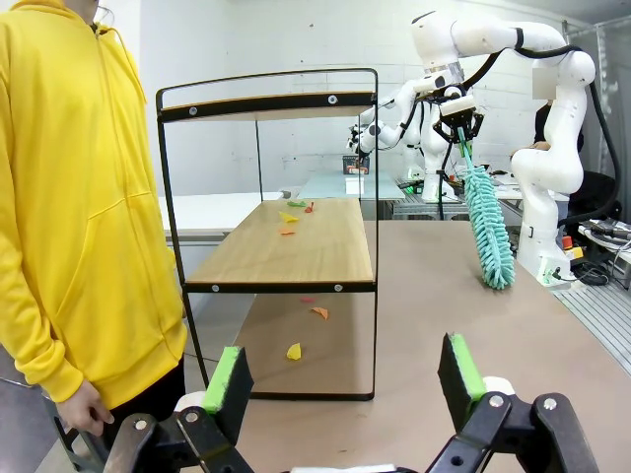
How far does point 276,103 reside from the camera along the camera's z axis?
292 millimetres

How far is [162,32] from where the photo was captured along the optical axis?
5.748 feet

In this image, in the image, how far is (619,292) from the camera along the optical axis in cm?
83.5

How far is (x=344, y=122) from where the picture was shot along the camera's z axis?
134.55 inches

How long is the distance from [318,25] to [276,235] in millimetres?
3436

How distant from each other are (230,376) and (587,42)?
4.610 meters

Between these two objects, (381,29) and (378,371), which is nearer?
(378,371)

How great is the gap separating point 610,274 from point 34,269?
145.4cm

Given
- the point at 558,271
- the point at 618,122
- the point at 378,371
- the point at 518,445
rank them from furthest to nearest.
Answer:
the point at 618,122, the point at 558,271, the point at 378,371, the point at 518,445

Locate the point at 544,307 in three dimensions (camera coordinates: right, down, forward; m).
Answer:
(0.406, 0.097, 0.561)

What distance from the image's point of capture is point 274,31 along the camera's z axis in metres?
3.093

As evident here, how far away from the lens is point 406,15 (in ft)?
9.775

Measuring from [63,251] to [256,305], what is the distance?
356 mm

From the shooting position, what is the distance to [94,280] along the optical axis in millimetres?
414

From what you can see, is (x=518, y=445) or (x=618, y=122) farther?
(x=618, y=122)

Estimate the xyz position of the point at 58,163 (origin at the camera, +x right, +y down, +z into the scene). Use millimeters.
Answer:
(-319, -111, 336)

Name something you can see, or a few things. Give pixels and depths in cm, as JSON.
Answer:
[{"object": "white wall", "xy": [247, 40], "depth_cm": 312.8}]

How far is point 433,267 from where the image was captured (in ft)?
2.508
